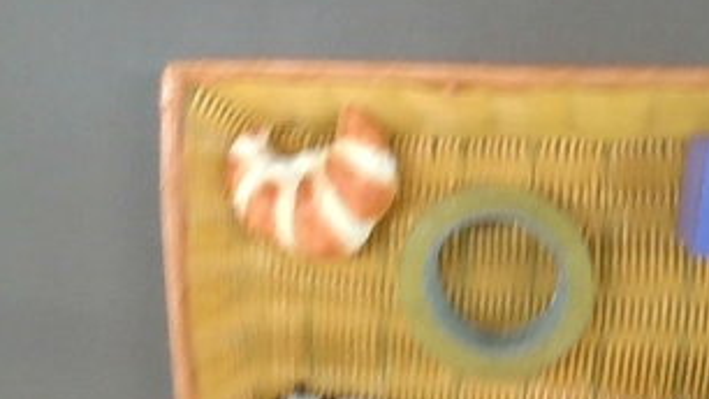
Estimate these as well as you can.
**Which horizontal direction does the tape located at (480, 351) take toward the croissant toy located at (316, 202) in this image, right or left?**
left

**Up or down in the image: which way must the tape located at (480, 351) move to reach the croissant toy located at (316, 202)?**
up

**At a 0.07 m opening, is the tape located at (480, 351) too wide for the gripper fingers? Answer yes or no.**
yes

